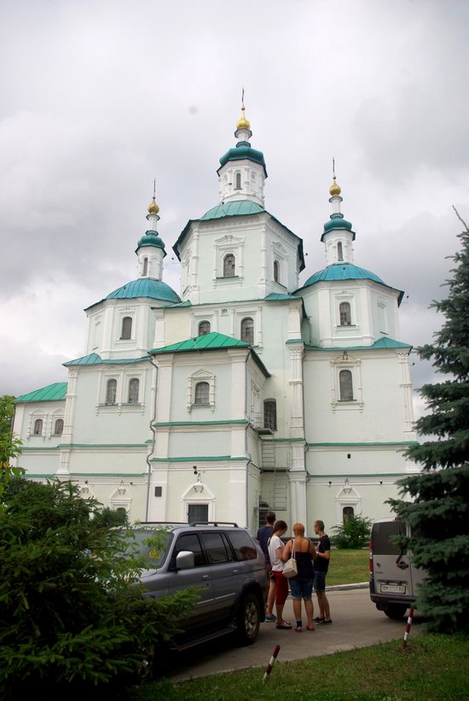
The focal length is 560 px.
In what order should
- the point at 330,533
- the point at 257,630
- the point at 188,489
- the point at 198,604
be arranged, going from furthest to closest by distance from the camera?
the point at 330,533 > the point at 188,489 > the point at 257,630 > the point at 198,604

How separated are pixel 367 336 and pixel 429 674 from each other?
26.8 metres

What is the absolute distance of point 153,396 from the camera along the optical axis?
30.6 meters

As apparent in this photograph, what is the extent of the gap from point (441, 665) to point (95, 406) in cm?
2913

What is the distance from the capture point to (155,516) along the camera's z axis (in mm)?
23625

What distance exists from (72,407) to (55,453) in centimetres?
440

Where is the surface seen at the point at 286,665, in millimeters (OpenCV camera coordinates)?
(653, 3916, 7004)

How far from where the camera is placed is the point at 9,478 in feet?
20.7

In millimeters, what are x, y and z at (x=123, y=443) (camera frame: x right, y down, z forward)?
(-6353, 5306, 32125)

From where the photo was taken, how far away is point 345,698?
576 cm

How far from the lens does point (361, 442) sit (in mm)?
30047

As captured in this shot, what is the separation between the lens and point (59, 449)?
1331 inches

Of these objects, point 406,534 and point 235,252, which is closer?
point 406,534

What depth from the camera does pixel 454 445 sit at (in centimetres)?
921

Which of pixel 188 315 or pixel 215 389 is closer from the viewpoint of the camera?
pixel 215 389

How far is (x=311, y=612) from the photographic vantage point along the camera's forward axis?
369 inches

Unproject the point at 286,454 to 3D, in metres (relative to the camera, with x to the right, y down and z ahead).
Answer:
(2.61, 5.27, 28.48)

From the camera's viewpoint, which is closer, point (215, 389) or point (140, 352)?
point (215, 389)

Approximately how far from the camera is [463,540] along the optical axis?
8562mm

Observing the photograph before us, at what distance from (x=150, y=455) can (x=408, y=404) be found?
1423 centimetres

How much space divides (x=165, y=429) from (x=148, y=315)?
13.6 meters

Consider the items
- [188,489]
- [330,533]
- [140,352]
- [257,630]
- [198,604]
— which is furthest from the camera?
[140,352]

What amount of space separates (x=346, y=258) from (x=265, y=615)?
102 feet
